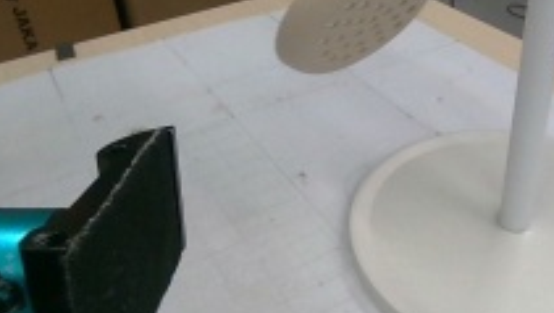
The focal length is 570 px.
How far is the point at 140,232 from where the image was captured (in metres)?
0.090

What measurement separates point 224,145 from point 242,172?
0.042 meters

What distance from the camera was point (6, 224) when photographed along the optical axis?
0.079 m

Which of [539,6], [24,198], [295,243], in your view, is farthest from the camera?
[24,198]

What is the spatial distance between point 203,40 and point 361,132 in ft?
0.866

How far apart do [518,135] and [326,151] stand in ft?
0.571

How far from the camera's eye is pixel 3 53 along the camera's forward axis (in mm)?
1891

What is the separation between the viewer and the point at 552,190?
372 mm

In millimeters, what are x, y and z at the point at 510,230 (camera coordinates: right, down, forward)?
(146, 46, 346)

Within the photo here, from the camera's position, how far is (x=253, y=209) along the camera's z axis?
0.407 meters

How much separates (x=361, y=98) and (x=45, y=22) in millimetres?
1661

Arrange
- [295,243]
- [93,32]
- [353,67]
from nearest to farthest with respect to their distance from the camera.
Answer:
[295,243]
[353,67]
[93,32]

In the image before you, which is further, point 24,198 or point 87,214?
point 24,198

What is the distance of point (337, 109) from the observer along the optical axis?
50.8 cm

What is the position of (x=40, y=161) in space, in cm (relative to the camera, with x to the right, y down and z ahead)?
(-19.2, 0.4, 48.4)

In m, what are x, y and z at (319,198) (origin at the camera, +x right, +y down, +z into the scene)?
(0.031, 0.030, 0.410)

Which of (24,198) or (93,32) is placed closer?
(24,198)

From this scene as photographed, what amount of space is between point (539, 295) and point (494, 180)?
4.06 inches

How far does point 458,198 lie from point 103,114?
1.086ft

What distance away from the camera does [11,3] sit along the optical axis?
182.2 cm

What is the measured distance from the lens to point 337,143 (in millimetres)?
464

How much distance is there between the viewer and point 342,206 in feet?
1.315
